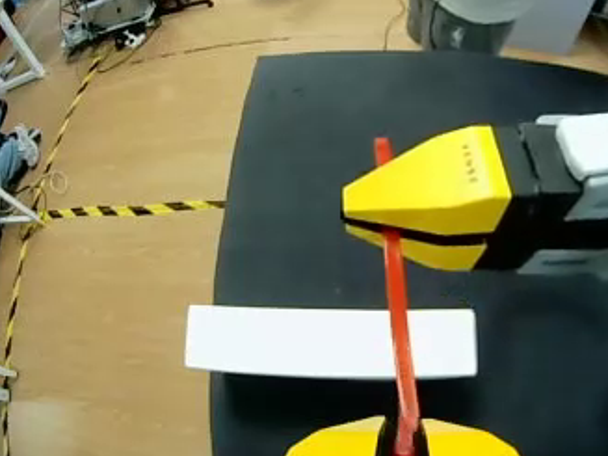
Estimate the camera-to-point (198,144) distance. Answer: 1.61 meters.
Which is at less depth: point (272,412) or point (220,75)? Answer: Point (272,412).
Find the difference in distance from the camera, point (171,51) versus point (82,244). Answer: 0.40 meters.
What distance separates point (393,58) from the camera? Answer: 0.62 meters.
